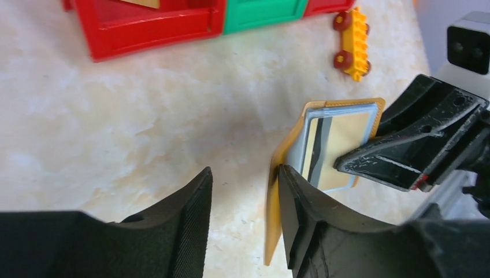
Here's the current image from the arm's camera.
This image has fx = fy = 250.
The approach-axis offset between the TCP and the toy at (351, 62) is 24.8 centimeters.
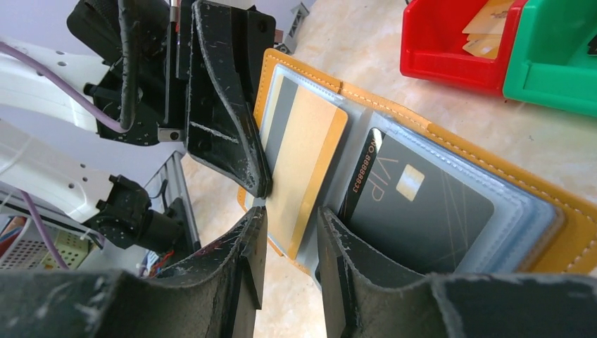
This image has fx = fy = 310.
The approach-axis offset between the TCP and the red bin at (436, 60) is 20.1 centimeters.
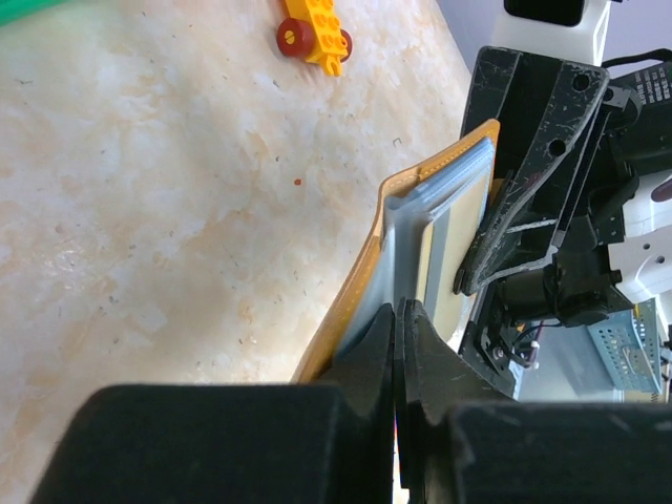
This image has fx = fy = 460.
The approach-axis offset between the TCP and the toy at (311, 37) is 25.8 centimeters.
